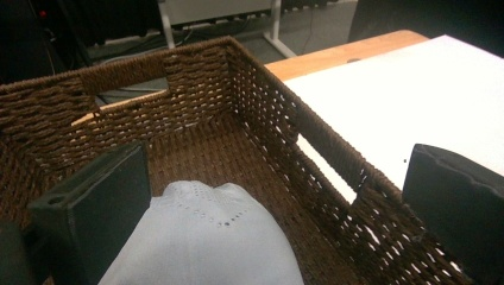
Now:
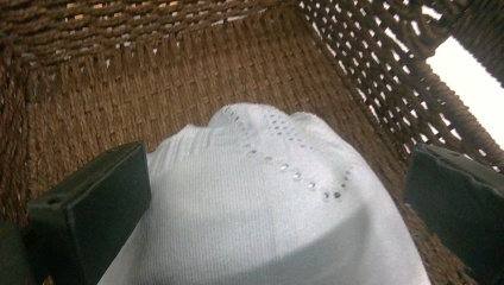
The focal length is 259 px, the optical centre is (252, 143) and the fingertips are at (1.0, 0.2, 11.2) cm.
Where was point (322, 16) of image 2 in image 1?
[248, 118]
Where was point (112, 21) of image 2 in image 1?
[105, 137]
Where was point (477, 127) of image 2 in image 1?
[324, 179]
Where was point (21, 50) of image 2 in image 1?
[41, 162]
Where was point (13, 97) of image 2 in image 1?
[33, 195]
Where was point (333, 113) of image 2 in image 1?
[259, 182]
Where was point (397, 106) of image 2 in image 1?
[293, 172]
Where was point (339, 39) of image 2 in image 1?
[259, 132]
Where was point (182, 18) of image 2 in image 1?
[153, 129]
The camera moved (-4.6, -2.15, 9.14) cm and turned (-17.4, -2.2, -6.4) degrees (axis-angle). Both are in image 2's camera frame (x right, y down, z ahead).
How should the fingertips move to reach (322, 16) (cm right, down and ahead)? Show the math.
Same point in image 1: (248, 118)
Lens distortion: small
With the camera's turn undone = (248, 118) rotated by (17.4, 2.2, 6.4) degrees = (266, 34)
Disparity in x = 266 - 322 = -56 px
Pixels from centre = 266 - 252 = 14 px
Depth = (focal length × move right - pixels from centre × move ahead) / disparity = (259 × (-4.6) - 14 × 9.14) / (-56) = (-1191.4 - 127.96) / (-56) = -1319.36 / (-56) = 23.6 cm
Right of the camera ≈ 6.5 cm
Down from the camera ≈ -11.7 cm
Offset = (right, down, depth) - fingertips = (6.5, -11.7, 23.6) - (1.0, 0.2, 11.2) = (5.5, -11.9, 12.4) cm
Would closing now pinch that exact spot? no
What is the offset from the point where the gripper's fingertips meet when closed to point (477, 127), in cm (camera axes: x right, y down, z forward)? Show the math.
Same point in image 1: (324, 179)
Lens distortion: small
With the camera's turn undone = (324, 179) rotated by (17.4, 2.2, 6.4) degrees = (335, 108)
Disparity in x = 335 - 477 = -142 px
Pixels from centre = 335 - 252 = 83 px
Depth = (focal length × move right - pixels from centre × move ahead) / disparity = (259 × (-4.6) - 83 × 9.14) / (-142) = (-1191.4 - 758.62) / (-142) = -1950.02 / (-142) = 13.7 cm
Right of the camera ≈ 12.1 cm
Down from the camera ≈ -0.8 cm
Offset = (right, down, depth) - fingertips = (12.1, -0.8, 13.7) - (1.0, 0.2, 11.2) = (11.1, -1.0, 2.5) cm
Would closing now pinch that exact spot? no
